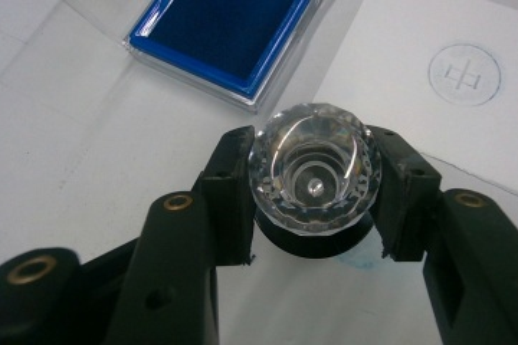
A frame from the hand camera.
width (the stamped circle seen at (x=464, y=68)): 3.9 centimetres.
